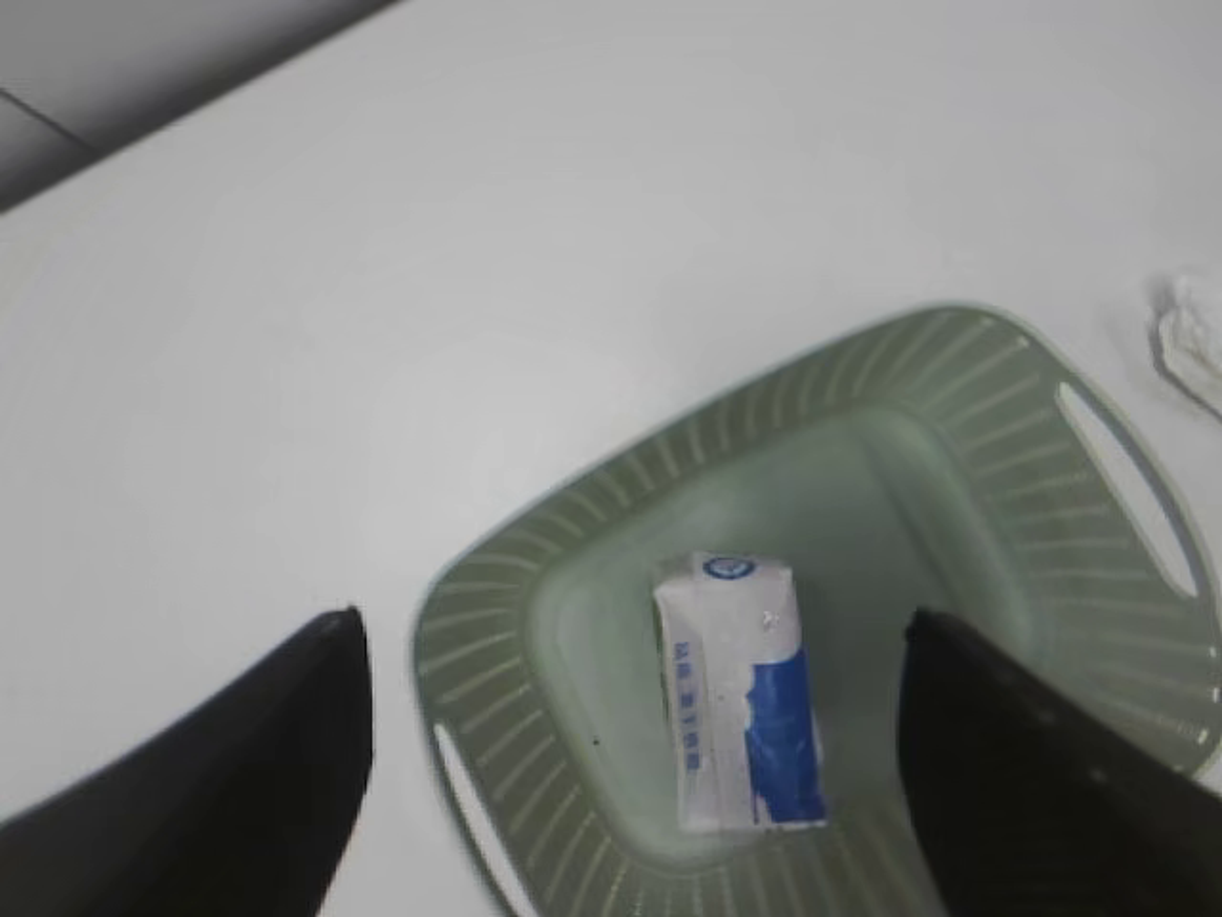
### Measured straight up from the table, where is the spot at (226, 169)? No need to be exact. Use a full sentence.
The spot at (226, 169) is 0 centimetres above the table.

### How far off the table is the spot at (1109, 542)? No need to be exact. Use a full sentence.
The spot at (1109, 542) is 7 centimetres above the table.

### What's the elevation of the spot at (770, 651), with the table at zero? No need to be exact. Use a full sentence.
Relative to the table, the height of the spot at (770, 651) is 12 centimetres.

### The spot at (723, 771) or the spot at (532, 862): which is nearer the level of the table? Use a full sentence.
The one that's lower is the spot at (532, 862).

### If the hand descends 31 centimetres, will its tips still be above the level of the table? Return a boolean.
False.

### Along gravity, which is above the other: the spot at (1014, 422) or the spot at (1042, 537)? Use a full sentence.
The one that's higher is the spot at (1014, 422).

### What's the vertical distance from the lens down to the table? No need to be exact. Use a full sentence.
The camera is 36 centimetres above the table.

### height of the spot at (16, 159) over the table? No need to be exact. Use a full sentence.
The spot at (16, 159) is 0 centimetres above the table.

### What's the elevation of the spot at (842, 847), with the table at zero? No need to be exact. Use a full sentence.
The spot at (842, 847) is 2 centimetres above the table.

